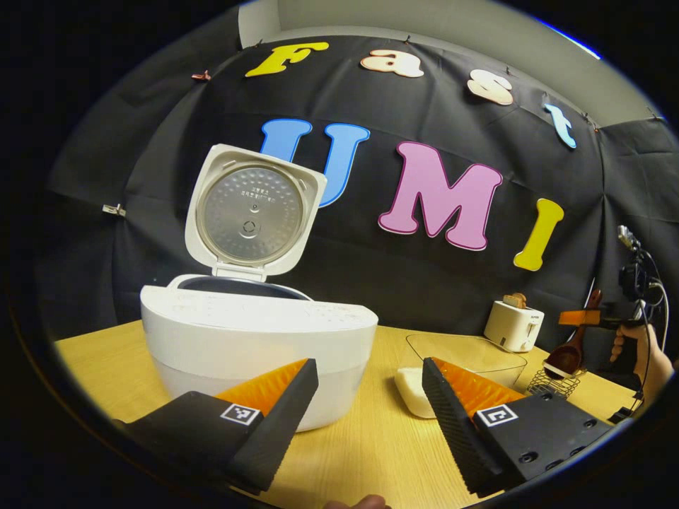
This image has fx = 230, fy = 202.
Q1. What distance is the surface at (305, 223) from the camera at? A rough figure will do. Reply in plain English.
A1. It's 429mm away.

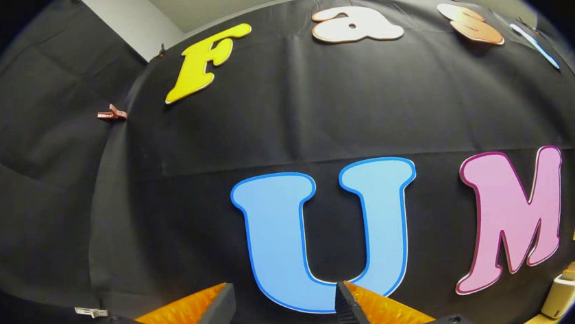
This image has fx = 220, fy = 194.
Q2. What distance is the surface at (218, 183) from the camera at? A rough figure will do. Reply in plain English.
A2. It's 419mm away.

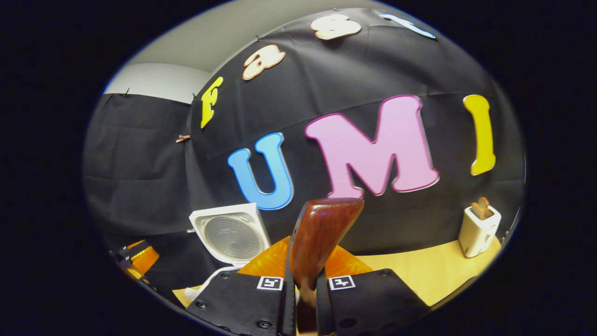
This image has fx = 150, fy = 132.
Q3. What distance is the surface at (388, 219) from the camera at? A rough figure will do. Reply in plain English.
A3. It's 407mm away.

